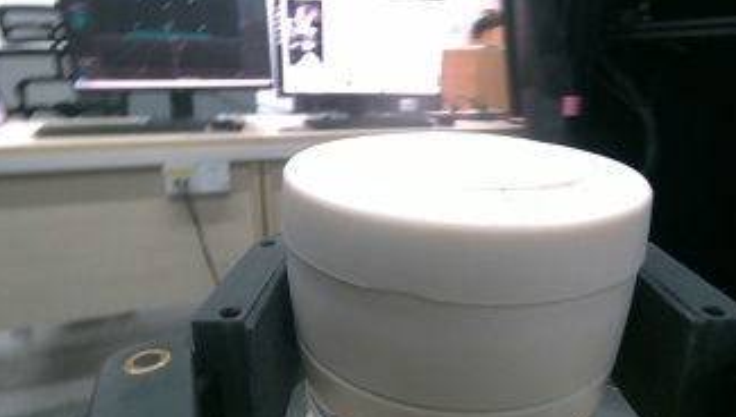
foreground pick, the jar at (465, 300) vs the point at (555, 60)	the jar at (465, 300)
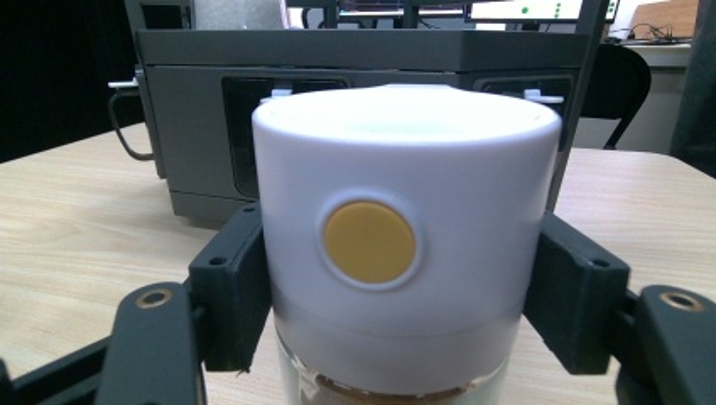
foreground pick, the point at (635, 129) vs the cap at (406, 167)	the cap at (406, 167)
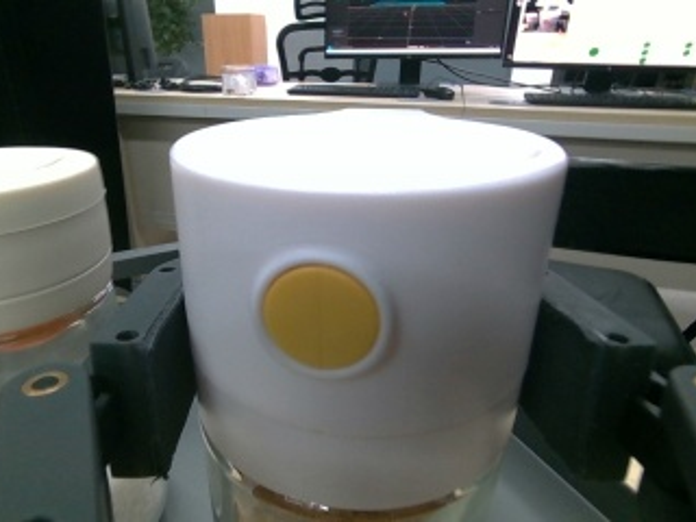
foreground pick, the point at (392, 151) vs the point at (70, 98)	the point at (392, 151)
